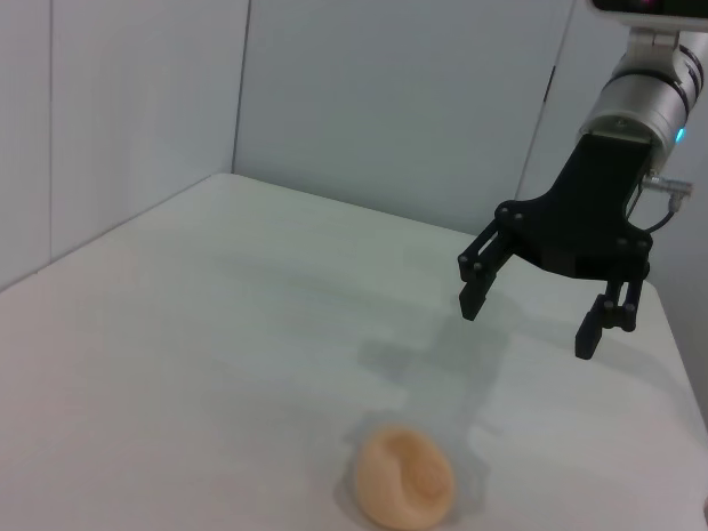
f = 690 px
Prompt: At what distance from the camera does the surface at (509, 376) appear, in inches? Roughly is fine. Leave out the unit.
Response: 24

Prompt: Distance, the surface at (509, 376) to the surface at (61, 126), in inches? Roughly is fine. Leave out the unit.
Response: 17

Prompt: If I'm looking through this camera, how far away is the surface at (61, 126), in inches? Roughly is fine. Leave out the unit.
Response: 23

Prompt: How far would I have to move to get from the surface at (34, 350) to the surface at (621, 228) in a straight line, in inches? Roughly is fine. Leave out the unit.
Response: 16

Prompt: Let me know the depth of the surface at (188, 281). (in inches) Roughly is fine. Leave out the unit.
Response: 25

